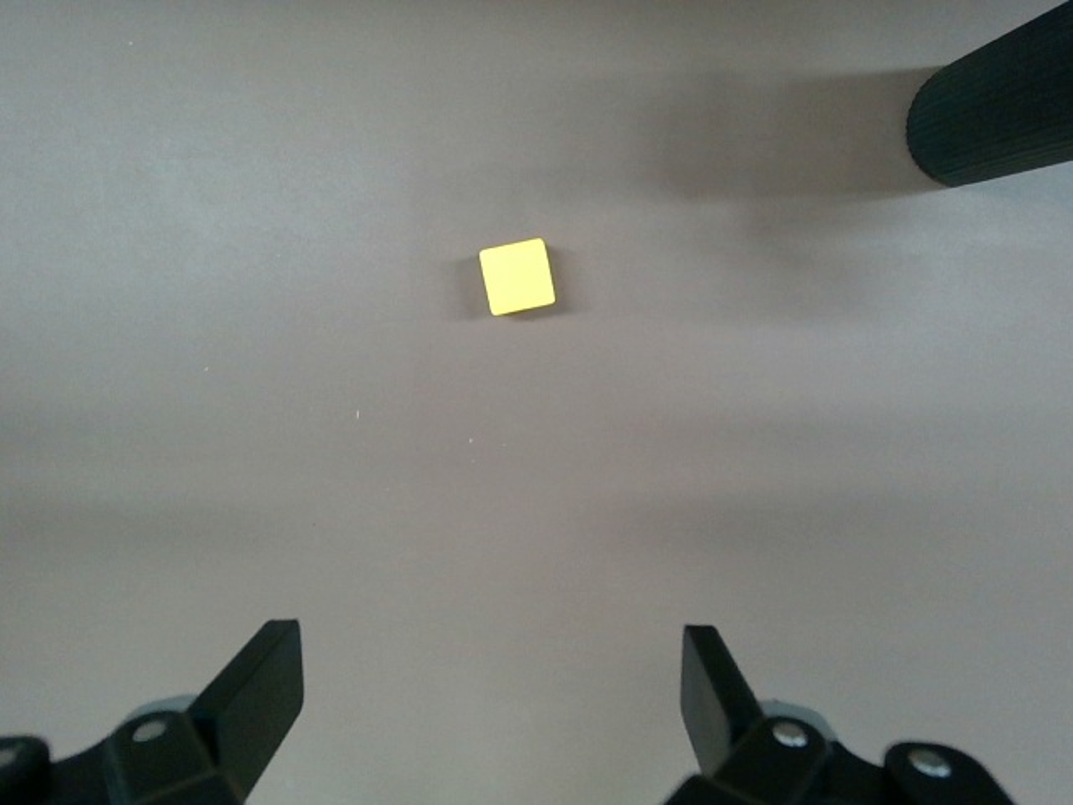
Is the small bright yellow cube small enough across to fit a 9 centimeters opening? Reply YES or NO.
YES
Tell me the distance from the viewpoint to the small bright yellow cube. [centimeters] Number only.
48.6
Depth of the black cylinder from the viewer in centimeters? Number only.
41.5
